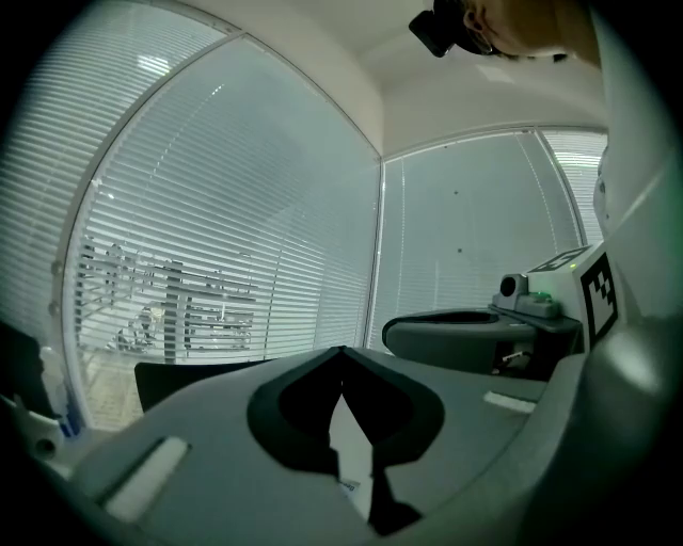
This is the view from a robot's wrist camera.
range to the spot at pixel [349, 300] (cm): 79.4
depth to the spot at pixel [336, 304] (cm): 72.0
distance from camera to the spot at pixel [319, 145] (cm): 63.1
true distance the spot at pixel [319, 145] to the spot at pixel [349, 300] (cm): 75.8
